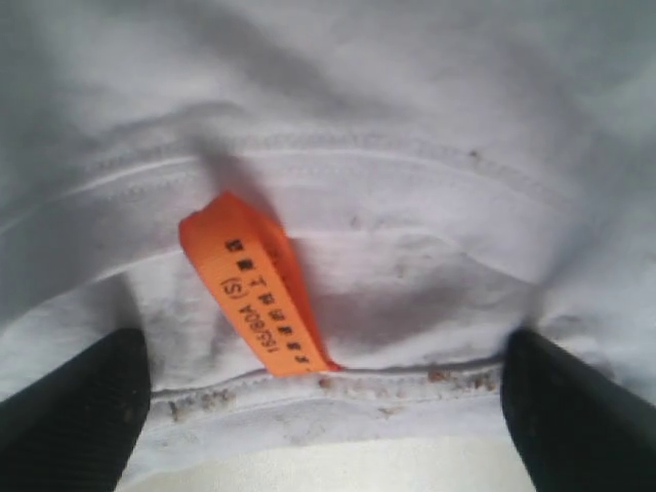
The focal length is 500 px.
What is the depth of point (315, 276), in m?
0.109
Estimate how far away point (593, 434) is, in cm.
8.6
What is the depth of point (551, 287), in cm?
10.5
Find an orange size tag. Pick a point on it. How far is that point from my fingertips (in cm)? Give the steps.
Where the fingertips would meet: at (324, 360), depth ≈ 12.0 cm
Orange size tag: at (261, 287), depth ≈ 9.7 cm
Forward = object depth - fingertip depth = 9.7 - 12.0 = -2.3 cm
Right of the fingertips ≈ -1.2 cm
Down from the fingertips ≈ -2.0 cm
Distance = sqrt(forward^2 + right^2 + down^2) = sqrt((-2.3)^2 + (-1.2)^2 + (-2.0)^2) = 3.3 cm
